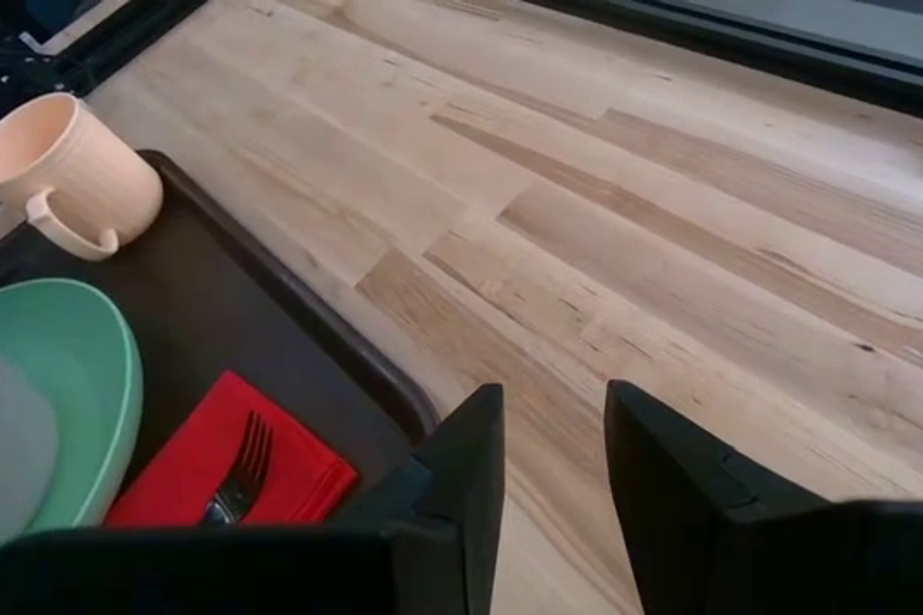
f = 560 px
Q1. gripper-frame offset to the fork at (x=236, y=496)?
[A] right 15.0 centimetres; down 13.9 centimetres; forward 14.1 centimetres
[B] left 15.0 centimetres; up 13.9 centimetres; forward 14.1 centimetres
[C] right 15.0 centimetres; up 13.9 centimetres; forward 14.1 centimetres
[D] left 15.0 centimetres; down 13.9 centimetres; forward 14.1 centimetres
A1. [D] left 15.0 centimetres; down 13.9 centimetres; forward 14.1 centimetres

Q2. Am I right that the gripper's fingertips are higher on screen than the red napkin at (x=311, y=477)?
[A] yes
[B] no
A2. [A] yes

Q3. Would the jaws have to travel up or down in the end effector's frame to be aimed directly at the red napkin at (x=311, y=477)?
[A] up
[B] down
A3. [B] down

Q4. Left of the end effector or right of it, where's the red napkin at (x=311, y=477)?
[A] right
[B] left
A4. [B] left

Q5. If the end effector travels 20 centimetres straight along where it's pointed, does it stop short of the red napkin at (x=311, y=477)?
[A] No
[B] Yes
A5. [A] No

